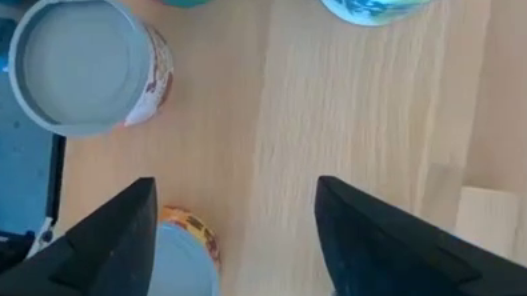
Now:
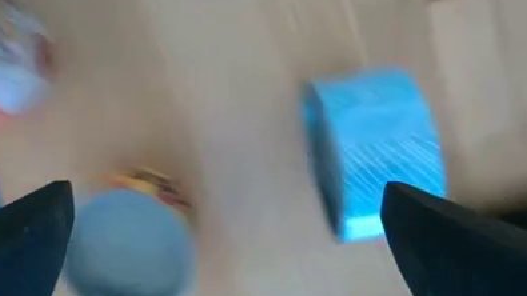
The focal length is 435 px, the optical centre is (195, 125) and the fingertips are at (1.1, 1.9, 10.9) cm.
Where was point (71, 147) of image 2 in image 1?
[145, 170]
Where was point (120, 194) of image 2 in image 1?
[178, 231]
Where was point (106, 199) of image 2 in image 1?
[163, 229]
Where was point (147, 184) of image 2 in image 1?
[198, 232]
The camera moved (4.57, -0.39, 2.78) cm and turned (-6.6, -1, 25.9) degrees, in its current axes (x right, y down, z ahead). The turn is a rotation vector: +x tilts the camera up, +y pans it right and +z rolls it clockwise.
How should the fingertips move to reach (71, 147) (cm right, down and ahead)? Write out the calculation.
In image 1: (145, 170)
Lens distortion: small
Corrected for the turn = (145, 170) rotated by (6.6, 1, -25.9) degrees = (166, 137)
Parallax in x = 166 - 71 = 95 px
Pixels from centre = 166 - 195 = -29 px
Depth = (focal length × move right - pixels from centre × move ahead) / parallax = (435 × 4.57 - (-29) × 2.78) / 95 = (1987.95 - (-80.62)) / 95 = 2068.57 / 95 = 21.8 cm
Right of the camera = (x - centre x) × depth / focal length = (71 - 195) × 21.8 / 435 = -6.2 cm
Down from the camera = (y - centre y) × depth / focal length = (147 - 125) × 21.8 / 435 = 1.1 cm
From the fingertips = (right, down, depth) - fingertips = (-6.2, 1.1, 21.8) - (1.1, 1.9, 10.9) = (-7.3, -0.8, 10.9) cm
Would closing now pinch that exact spot? no
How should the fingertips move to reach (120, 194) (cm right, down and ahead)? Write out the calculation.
In image 1: (178, 231)
Lens distortion: small
Corrected for the turn = (178, 231) rotated by (6.6, 1, -25.9) degrees = (222, 176)
Parallax in x = 222 - 120 = 102 px
Pixels from centre = 222 - 195 = 27 px
Depth = (focal length × move right - pixels from centre × move ahead) / parallax = (435 × 4.57 - 27 × 2.78) / 102 = (1987.95 - 75.06) / 102 = 1912.89 / 102 = 18.8 cm
Right of the camera = (x - centre x) × depth / focal length = (120 - 195) × 18.8 / 435 = -3.2 cm
Down from the camera = (y - centre y) × depth / focal length = (194 - 125) × 18.8 / 435 = 3.0 cm
From the fingertips = (right, down, depth) - fingertips = (-3.2, 3.0, 18.8) - (1.1, 1.9, 10.9) = (-4.3, 1.1, 7.9) cm
Would closing now pinch that exact spot? no
